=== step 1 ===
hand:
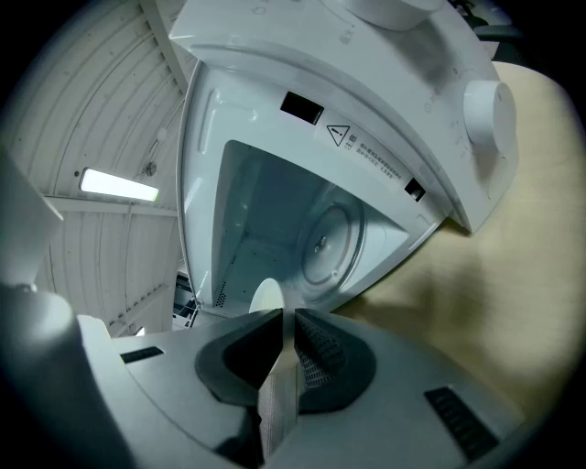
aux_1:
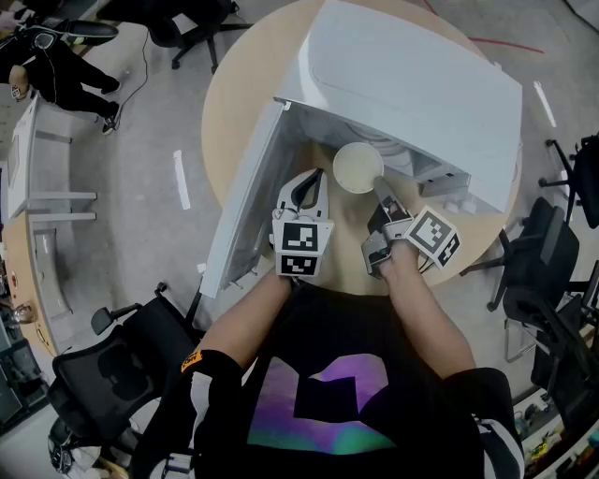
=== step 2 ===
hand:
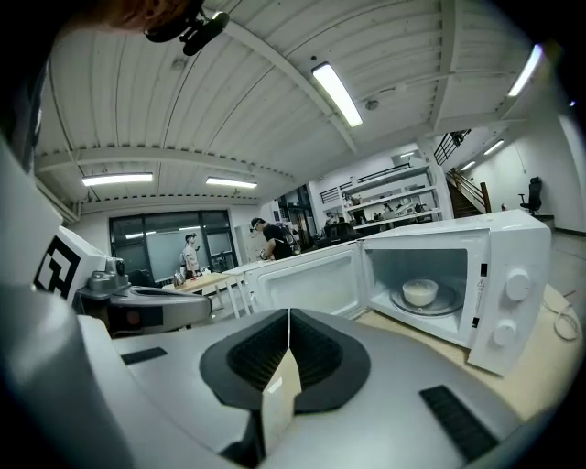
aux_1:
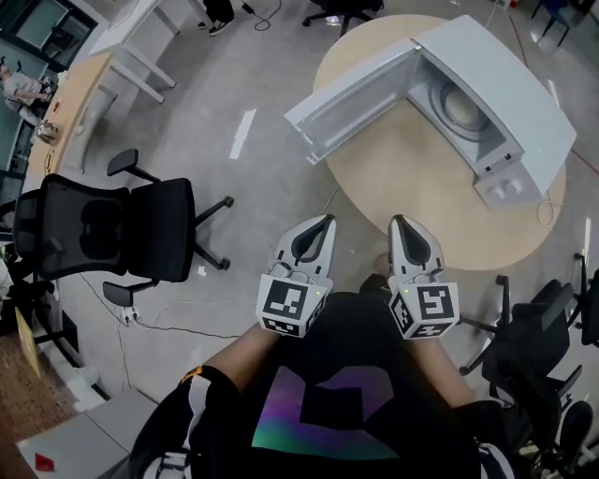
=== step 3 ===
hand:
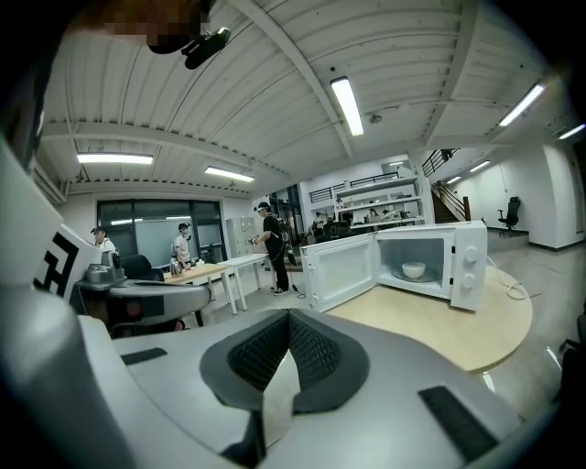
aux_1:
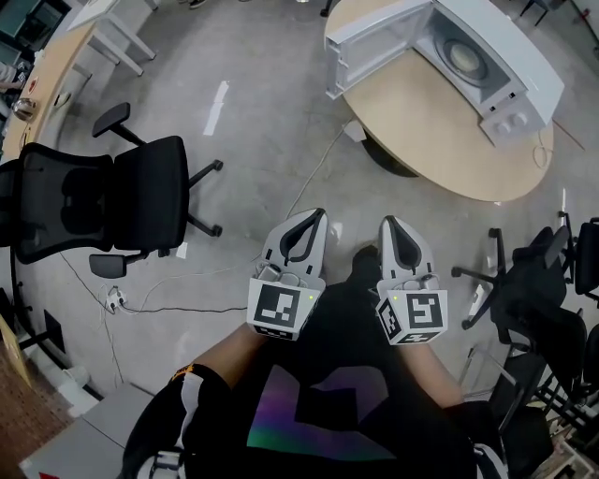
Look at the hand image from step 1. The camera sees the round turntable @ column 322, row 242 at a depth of 0.294 m.
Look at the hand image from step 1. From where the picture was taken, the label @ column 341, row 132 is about 0.067 m away.
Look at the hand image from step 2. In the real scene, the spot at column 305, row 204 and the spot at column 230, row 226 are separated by 2.724 m, point to point.
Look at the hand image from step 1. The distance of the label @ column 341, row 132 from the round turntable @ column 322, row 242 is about 0.241 m.
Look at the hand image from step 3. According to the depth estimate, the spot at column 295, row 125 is 2.015 m from the camera.
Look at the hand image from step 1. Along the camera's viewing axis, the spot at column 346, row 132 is 0.066 m out.
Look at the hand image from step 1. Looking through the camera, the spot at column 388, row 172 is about 0.080 m away.
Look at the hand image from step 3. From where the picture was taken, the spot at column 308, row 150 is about 2.857 m away.
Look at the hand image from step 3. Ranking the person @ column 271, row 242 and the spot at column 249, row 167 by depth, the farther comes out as the spot at column 249, row 167.
